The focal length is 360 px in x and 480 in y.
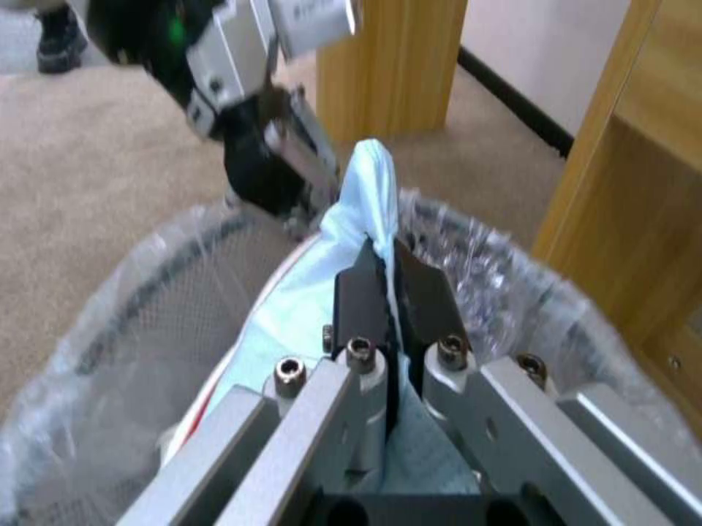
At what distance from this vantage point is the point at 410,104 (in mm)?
1055

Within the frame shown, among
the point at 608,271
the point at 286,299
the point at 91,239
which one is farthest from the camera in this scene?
the point at 91,239

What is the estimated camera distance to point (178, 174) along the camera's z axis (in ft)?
3.134

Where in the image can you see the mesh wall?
(168, 292)

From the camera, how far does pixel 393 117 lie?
3.472 feet

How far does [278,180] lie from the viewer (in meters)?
0.194

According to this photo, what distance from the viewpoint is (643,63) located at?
21.3cm

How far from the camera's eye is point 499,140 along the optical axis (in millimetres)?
1056

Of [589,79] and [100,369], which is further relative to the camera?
[589,79]

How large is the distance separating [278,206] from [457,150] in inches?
36.05

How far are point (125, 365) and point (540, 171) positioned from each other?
1038 millimetres

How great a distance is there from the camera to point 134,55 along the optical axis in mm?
172

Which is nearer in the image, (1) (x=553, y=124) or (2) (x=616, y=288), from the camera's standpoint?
(2) (x=616, y=288)

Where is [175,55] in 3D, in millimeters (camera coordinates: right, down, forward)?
(-87, -76, 173)

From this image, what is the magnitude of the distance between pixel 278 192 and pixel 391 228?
0.286 feet

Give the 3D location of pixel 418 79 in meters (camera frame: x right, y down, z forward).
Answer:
(0.191, -0.396, 1.022)

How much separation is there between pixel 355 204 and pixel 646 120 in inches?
7.79

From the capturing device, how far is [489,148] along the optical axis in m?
1.036

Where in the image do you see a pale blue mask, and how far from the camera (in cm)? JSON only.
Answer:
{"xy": [370, 175], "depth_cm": 14.3}
